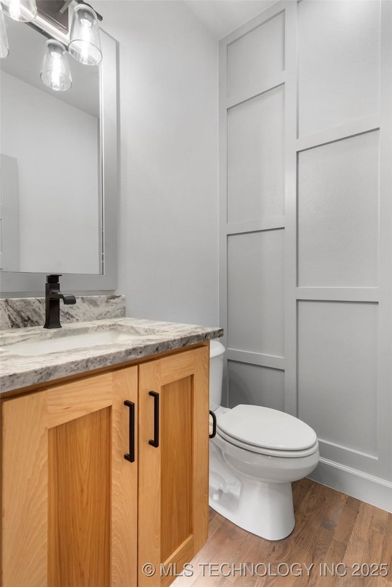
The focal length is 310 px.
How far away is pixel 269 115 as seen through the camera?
182cm

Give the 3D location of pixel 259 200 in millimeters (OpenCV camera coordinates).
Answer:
(380, -556, 1876)

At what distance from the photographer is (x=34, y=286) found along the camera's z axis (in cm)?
110

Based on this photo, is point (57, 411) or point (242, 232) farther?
point (242, 232)

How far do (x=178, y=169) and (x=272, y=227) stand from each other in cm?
62

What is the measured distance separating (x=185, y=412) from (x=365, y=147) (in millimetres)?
1460

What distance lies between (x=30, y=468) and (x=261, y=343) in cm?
151

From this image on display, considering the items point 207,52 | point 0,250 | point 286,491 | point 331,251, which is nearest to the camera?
point 0,250

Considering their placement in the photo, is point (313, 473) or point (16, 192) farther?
point (313, 473)

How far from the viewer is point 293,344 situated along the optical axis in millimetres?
1737

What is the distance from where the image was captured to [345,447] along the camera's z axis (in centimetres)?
158

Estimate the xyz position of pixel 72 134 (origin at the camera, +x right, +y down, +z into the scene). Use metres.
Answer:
(-0.48, -0.61, 1.21)

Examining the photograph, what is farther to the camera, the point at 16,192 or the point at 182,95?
the point at 182,95

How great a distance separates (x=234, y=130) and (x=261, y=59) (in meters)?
0.40

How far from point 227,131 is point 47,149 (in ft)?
4.11

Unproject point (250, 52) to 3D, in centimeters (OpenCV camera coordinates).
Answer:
(33, -145, 189)

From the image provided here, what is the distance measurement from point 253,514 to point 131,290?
1105 mm

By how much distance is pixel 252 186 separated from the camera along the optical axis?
1.90 m

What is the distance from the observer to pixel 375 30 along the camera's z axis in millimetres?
1466

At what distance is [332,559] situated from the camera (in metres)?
1.18

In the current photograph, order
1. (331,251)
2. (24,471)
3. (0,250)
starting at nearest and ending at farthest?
(24,471) < (0,250) < (331,251)

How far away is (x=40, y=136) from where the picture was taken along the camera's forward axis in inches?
43.8

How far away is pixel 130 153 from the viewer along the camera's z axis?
1440 mm
